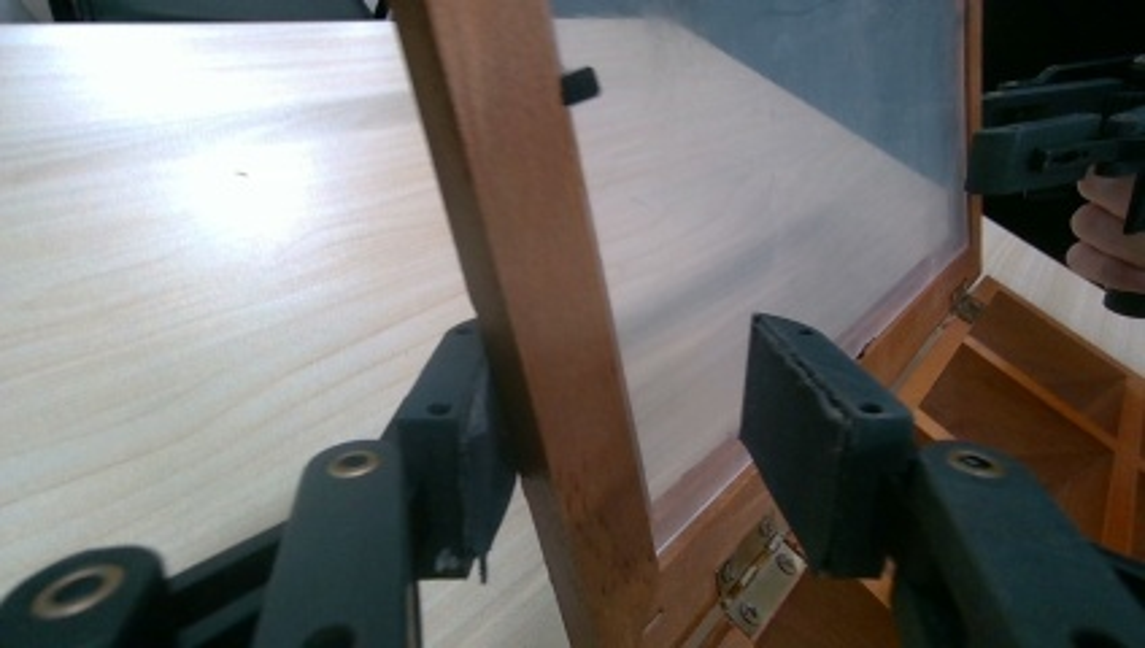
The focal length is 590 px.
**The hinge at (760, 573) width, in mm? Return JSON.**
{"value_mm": 13}

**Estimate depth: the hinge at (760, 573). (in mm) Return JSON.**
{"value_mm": 111}

